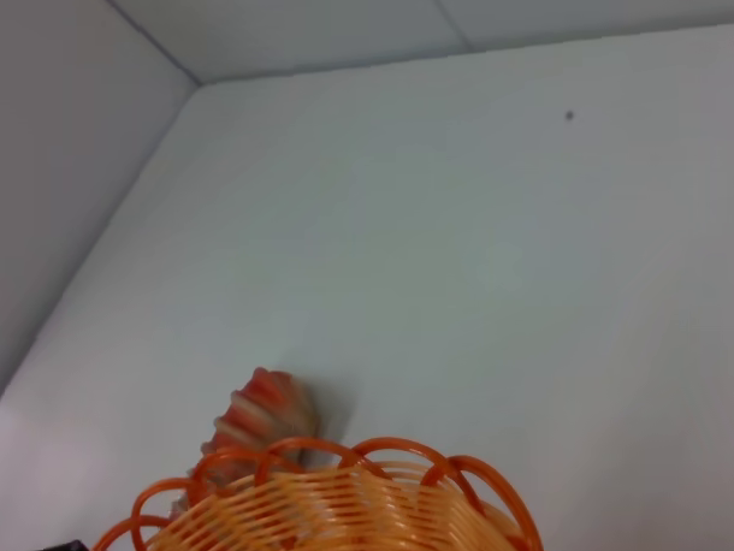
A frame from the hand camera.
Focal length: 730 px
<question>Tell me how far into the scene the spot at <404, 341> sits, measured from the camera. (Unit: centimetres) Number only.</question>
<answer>39.9</answer>
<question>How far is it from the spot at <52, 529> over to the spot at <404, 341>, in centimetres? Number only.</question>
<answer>33.4</answer>
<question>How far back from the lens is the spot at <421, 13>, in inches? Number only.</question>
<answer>19.7</answer>
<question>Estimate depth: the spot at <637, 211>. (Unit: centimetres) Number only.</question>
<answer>34.0</answer>
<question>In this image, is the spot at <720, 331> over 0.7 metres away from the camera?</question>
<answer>no</answer>
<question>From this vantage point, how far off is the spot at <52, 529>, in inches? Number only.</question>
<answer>21.7</answer>
